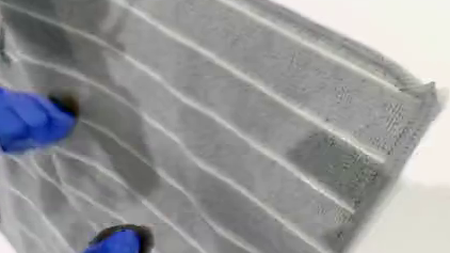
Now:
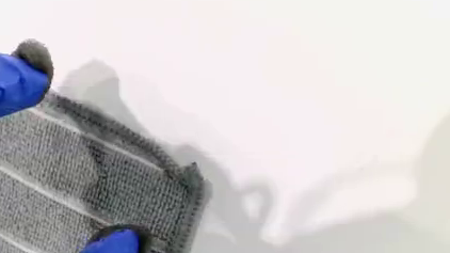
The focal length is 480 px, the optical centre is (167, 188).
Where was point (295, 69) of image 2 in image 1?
out of view
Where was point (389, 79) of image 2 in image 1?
out of view
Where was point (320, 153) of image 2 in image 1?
out of view
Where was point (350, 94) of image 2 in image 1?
out of view
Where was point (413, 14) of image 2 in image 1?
out of view
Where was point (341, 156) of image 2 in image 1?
out of view
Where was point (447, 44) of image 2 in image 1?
out of view
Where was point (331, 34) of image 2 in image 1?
out of view
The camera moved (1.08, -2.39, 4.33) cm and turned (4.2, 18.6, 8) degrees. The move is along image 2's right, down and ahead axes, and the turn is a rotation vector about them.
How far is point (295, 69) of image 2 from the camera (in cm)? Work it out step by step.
In image 1: out of view, so can't triangulate
Depth by eye ~ 13.1 cm
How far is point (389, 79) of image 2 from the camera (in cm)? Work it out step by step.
In image 1: out of view, so can't triangulate
Depth by eye ~ 12.3 cm
